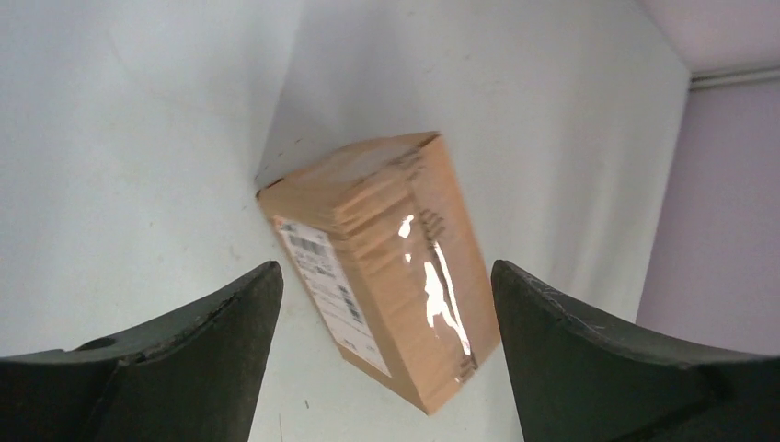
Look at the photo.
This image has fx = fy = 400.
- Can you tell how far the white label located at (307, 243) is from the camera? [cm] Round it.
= 27
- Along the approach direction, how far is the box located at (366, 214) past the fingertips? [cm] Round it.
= 7
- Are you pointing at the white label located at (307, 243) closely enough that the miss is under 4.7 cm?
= No
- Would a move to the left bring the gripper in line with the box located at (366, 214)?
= Yes
